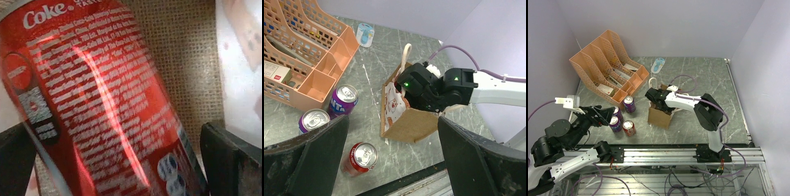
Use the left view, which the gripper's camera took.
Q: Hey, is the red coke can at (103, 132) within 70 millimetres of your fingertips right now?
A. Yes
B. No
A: A
